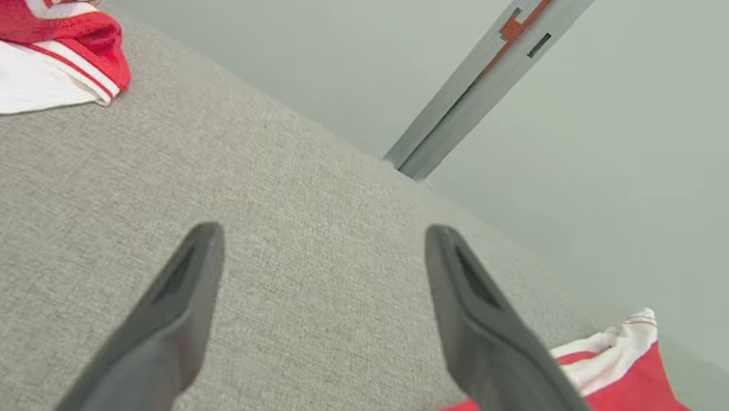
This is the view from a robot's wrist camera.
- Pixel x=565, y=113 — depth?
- 0.728 m
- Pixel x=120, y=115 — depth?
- 0.265 m
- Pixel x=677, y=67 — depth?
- 0.693 m
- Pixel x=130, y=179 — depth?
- 0.236 m
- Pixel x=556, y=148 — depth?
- 0.761 m
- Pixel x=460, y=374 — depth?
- 0.088 m
